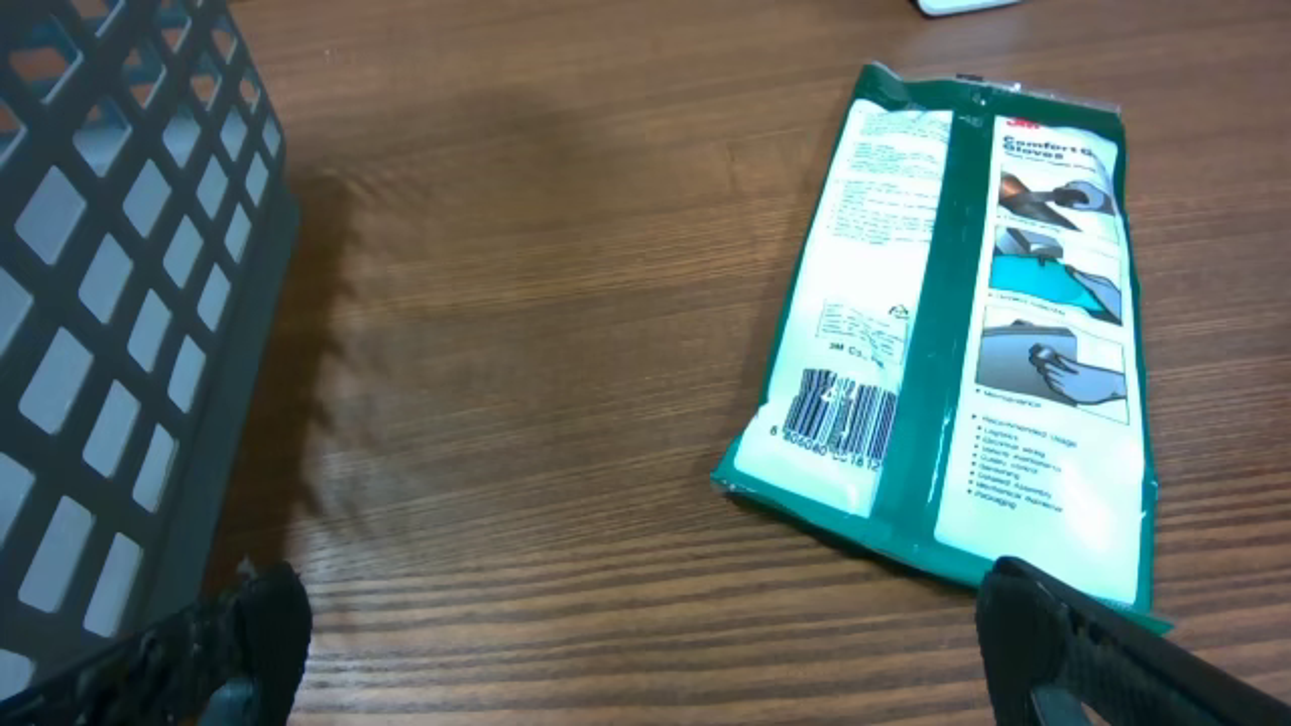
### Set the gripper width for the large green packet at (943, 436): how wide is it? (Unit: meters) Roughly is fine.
0.13

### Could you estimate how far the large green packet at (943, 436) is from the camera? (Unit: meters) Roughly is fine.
0.23

